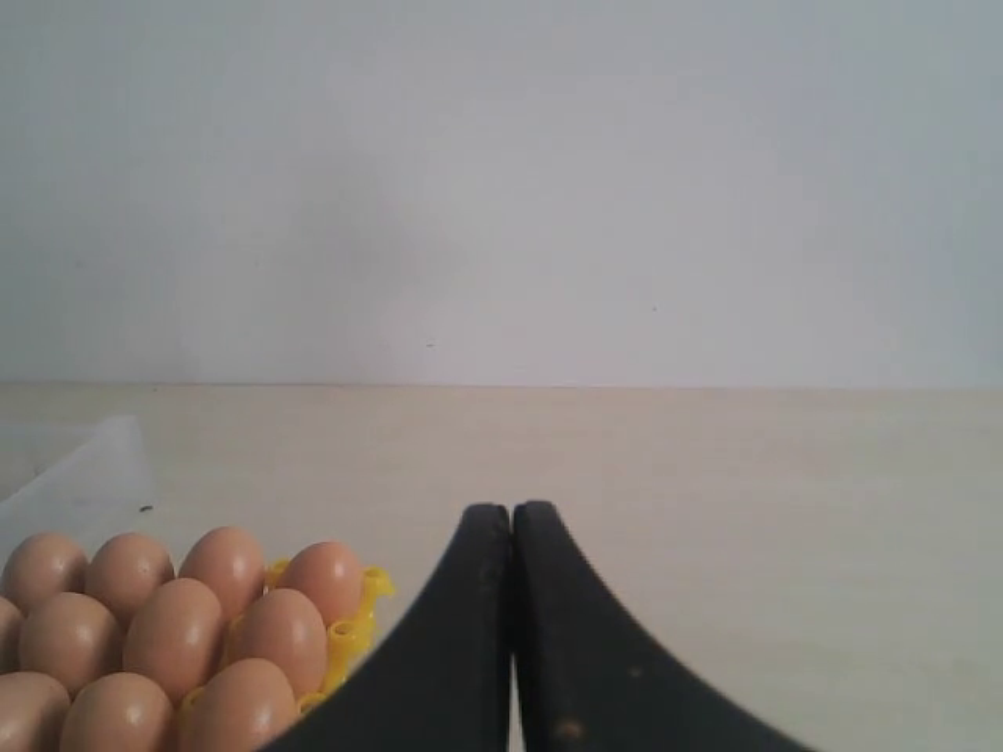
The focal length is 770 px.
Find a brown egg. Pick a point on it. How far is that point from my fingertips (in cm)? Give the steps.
Where the fingertips would meet: at (509, 562), depth ≈ 12.0 cm
Brown egg: at (176, 633), depth ≈ 34.7 cm
Forward = object depth - fingertip depth = 34.7 - 12.0 = 22.7 cm
Right of the fingertips ≈ -14.5 cm
Down from the fingertips ≈ 9.5 cm
Straight-line distance = sqrt(forward^2 + right^2 + down^2) = sqrt(22.7^2 + (-14.5)^2 + 9.5^2) = 28.6 cm
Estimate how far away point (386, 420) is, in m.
0.677
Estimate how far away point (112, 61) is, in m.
0.633
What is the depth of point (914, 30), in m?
0.580
